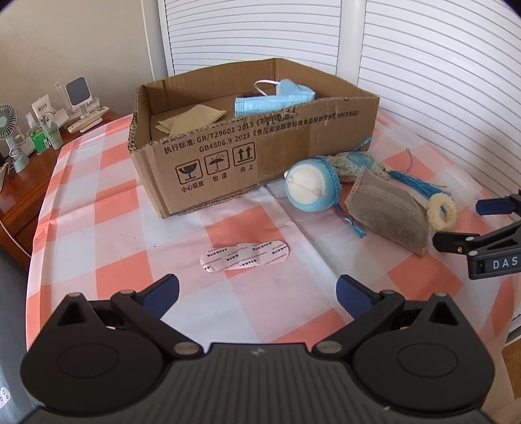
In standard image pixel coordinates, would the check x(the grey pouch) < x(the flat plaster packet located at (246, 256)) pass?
no
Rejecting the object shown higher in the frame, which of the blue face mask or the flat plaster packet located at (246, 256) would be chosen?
the flat plaster packet
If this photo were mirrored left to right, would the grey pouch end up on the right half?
no
